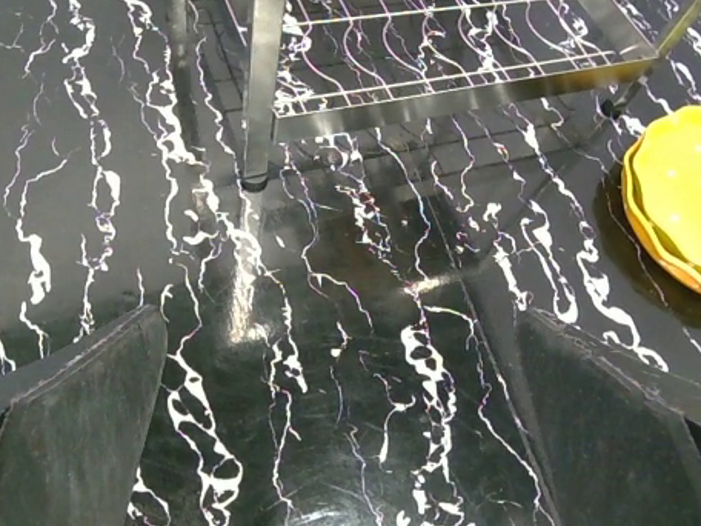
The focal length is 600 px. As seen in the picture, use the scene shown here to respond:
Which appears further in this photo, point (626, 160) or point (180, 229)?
point (626, 160)

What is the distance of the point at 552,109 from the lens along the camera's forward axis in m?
0.582

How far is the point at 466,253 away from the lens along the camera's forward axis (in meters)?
0.483

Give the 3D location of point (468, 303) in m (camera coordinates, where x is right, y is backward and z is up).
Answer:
(0.090, -0.461, -0.031)

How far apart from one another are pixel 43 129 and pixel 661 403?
485 mm

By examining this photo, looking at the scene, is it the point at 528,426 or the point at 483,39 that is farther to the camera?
the point at 483,39

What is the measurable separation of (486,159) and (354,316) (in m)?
0.202

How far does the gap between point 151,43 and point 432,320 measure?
0.344m

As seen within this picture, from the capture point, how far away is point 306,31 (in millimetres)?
568

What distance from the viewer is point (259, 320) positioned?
1.384ft

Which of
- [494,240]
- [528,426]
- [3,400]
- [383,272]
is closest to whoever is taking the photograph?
[3,400]

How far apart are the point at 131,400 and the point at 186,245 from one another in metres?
0.325

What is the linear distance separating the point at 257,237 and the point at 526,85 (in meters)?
0.254

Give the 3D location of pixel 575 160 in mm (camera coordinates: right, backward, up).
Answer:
(211, -556, 96)

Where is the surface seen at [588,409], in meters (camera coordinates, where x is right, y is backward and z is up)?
(0.043, -0.109, -0.027)

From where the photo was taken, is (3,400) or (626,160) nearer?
(3,400)

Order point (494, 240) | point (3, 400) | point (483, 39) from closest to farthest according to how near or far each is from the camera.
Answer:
point (3, 400)
point (494, 240)
point (483, 39)

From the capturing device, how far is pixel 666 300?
1.634ft

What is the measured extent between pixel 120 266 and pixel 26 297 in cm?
6.2

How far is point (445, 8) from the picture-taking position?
0.624m

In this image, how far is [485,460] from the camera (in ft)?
1.331

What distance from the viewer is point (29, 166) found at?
444 millimetres

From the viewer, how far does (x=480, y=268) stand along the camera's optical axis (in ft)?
1.568
